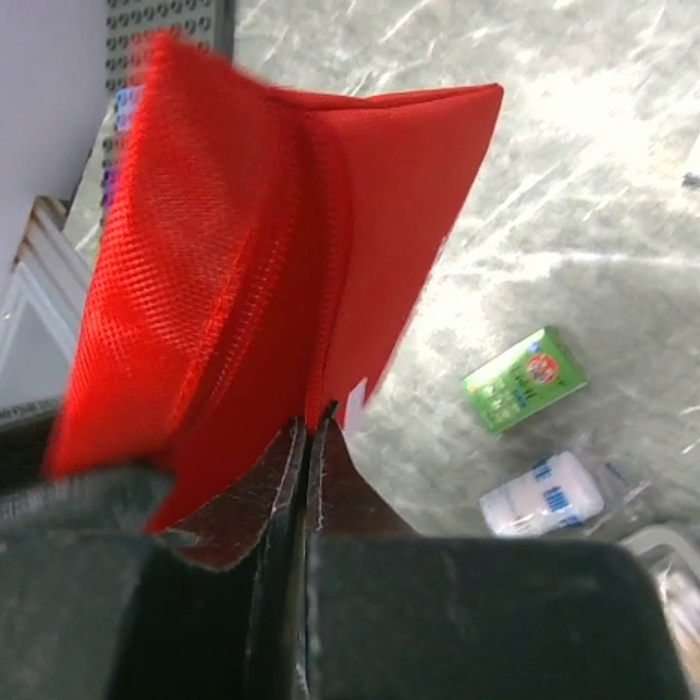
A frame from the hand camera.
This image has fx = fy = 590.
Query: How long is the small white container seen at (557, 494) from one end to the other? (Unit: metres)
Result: That's around 0.059 m.
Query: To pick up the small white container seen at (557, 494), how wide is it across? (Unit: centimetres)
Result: Around 2.9 cm, I'd say.
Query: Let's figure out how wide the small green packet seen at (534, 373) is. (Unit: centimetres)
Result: Somewhere near 3.4 cm.
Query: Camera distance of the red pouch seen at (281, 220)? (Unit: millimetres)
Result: Its depth is about 117 mm.
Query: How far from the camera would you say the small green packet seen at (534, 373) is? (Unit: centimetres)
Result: Depth: 30.3 cm.
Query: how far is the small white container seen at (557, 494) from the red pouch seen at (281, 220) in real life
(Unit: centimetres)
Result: Close to 22.9 cm.
